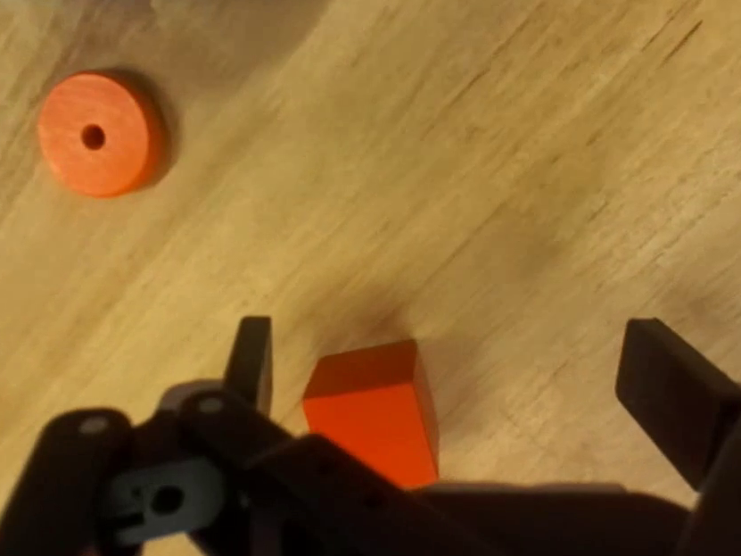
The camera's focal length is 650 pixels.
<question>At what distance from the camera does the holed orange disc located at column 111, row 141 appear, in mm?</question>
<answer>about 190 mm</answer>
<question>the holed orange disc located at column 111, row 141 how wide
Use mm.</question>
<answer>about 37 mm</answer>
